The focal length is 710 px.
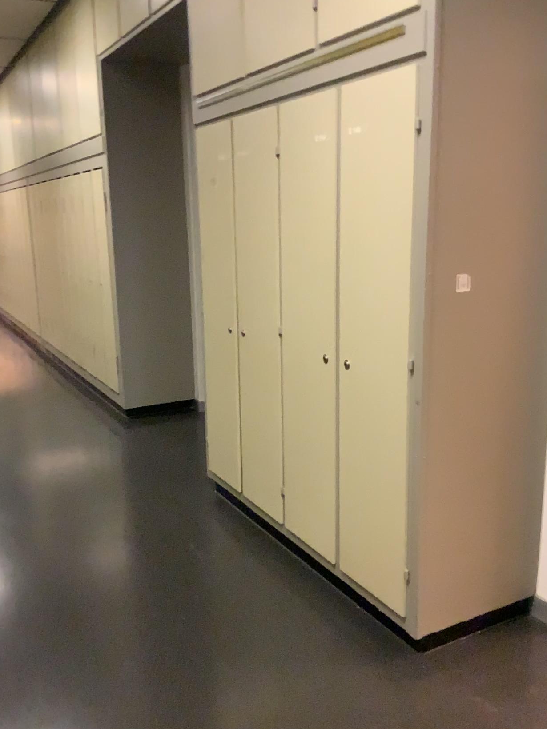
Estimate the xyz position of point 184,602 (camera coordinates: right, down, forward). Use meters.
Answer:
(-0.34, 0.90, 2.66)

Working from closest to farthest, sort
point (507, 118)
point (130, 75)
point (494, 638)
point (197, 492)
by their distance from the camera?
point (507, 118), point (494, 638), point (197, 492), point (130, 75)

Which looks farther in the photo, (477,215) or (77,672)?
(77,672)

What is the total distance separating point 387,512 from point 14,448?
9.45 ft

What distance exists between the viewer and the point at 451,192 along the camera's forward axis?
203 cm

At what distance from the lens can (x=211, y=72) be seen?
3.03 meters

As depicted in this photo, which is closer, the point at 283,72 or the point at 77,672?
the point at 77,672

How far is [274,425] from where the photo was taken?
2.95 meters

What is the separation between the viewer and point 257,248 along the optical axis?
2.91 metres

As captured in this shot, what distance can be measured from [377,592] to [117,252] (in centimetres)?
322

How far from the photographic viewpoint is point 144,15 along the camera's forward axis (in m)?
3.78

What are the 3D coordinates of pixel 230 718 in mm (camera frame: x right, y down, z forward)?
(-123, 1019, 2033)

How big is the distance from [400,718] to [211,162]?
2.28m

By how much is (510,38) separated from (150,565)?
2.32 metres

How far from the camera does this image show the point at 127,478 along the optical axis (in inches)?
154

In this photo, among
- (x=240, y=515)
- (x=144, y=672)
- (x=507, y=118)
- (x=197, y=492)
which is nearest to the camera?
(x=507, y=118)

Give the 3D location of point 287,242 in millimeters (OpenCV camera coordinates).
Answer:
(53, -464, 2683)

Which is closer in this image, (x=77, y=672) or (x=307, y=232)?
(x=77, y=672)

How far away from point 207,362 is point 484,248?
1591 millimetres

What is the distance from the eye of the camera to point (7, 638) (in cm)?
245

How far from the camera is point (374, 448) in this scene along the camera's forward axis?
7.63 feet

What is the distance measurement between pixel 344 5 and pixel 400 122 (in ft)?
1.65

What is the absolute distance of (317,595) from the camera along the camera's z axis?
2.71 m
